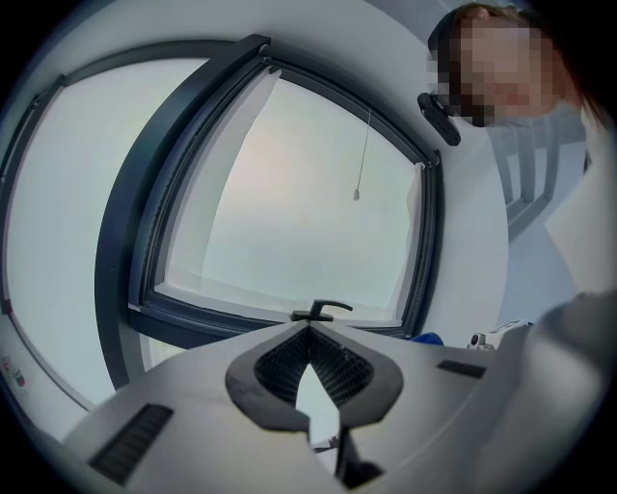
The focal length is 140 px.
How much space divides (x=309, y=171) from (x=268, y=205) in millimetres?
153

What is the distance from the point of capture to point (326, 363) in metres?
0.081

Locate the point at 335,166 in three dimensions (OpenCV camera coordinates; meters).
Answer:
(0.086, -0.247, 0.405)

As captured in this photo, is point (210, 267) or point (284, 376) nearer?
point (284, 376)

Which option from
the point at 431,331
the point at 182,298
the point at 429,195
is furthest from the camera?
the point at 429,195

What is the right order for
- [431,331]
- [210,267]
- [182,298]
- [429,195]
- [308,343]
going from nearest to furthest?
[308,343] < [182,298] < [210,267] < [431,331] < [429,195]

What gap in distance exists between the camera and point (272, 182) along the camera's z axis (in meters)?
0.346

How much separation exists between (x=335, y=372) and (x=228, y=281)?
317 millimetres

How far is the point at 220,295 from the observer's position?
1.010 feet

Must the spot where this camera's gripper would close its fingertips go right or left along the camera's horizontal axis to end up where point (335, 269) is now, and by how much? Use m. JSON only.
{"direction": "right", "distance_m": 0.070}

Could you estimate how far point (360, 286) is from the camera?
1.440ft

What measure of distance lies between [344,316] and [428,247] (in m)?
0.414

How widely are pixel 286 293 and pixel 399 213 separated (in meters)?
0.497

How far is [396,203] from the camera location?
49.4 cm

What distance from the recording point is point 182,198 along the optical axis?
0.253m

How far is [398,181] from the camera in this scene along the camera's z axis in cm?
50.0

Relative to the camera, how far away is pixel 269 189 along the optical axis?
344 millimetres

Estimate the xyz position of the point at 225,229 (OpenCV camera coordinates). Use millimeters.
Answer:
(-192, -43, 311)

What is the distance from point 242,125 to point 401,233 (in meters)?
0.636

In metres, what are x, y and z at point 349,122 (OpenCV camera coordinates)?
(0.153, -0.460, 0.424)

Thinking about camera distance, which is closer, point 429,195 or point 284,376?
point 284,376

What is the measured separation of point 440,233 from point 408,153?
370 millimetres

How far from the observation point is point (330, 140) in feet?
1.308

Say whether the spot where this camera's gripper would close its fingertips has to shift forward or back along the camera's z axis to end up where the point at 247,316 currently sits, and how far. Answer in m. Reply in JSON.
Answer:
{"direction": "forward", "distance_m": 0.173}

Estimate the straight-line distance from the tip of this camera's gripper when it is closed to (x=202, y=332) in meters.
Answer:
0.265

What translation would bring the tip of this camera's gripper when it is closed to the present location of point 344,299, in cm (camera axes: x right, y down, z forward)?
(10.4, 10.5, 31.0)

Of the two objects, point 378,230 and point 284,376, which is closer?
point 284,376
